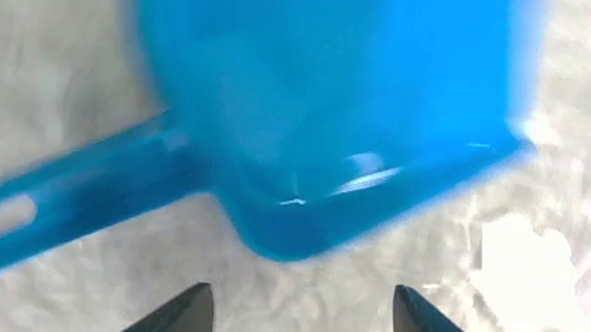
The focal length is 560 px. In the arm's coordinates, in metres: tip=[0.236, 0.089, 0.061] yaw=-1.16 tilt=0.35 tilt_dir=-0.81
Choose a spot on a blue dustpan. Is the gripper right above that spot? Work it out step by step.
Blue dustpan: at (335, 44)
Spot straight below the gripper: (254, 187)
Error right in the image ≈ 0.028 m
Error up in the image ≈ 0.045 m
Image right, in the arm's axes = (cos(yaw), sin(yaw)) = (cos(-1.16), sin(-1.16)) = (0.399, -0.917)
Image up, in the arm's axes = (-sin(yaw), cos(yaw)) = (0.917, 0.399)
Move = error right × image right + error up × image up = 0.028 × (0.399, -0.917) + 0.045 × (0.917, 0.399) = (0.052, -0.008) m
New position = tip + move = (0.236, 0.089) + (0.052, -0.008) = (0.288, 0.081) m
Distance to move = √(0.052² + (-0.008)²) = 0.053 m
Lined up (within 0.02 m)? 0.053 ≥ 0.02, so no
